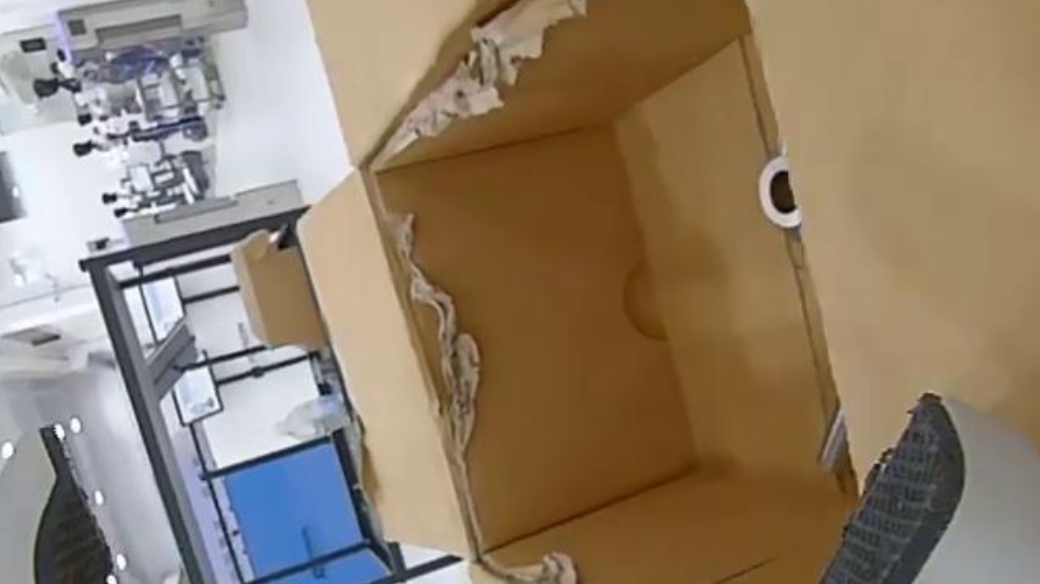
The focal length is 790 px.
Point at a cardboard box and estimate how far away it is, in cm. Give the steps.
Location: (282, 310)
Edges: (258, 234), (293, 346)
Apparent size = √((293 - 258)² + (346 - 234)²) = 117 px
Physical size ≈ 23.1 cm
Distance = focal length × physical size / apparent size = 790 × 23.1 / 117 = 156.0 cm
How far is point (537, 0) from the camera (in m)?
0.248
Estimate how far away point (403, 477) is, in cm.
52.1
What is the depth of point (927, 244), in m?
0.135
